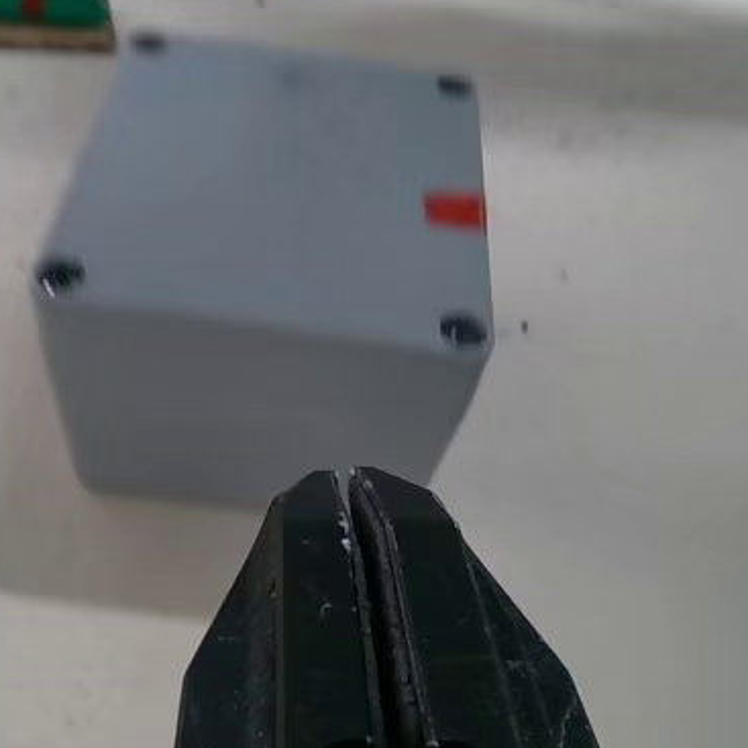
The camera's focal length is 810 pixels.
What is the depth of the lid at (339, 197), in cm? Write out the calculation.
Physical span ≈ 6.8 cm
Opposite edges: (79, 163), (484, 216)
Span in pixels = √((484 − 79)² + (216 − 163)²) = 408 px
Distance from the camera = focal length × physical span / span in pixels = 810 × 6.8 / 408 = 13.5 cm
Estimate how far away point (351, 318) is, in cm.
11.7
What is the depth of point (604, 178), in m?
0.239
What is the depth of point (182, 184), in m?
0.132
